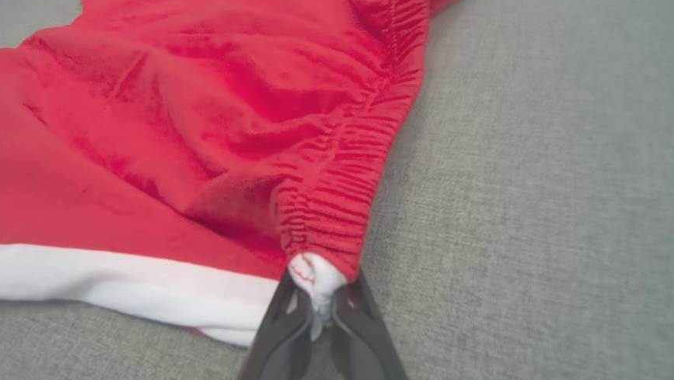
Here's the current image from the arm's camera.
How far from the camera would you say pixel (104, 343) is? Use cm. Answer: Maybe 10.9 cm.
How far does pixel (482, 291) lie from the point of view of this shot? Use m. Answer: 0.096 m, roughly.
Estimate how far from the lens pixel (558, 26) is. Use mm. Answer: Roughly 165 mm.
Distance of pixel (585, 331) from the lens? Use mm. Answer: About 86 mm from the camera.
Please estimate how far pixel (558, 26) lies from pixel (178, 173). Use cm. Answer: About 16.5 cm.
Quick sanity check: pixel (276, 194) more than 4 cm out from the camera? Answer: yes
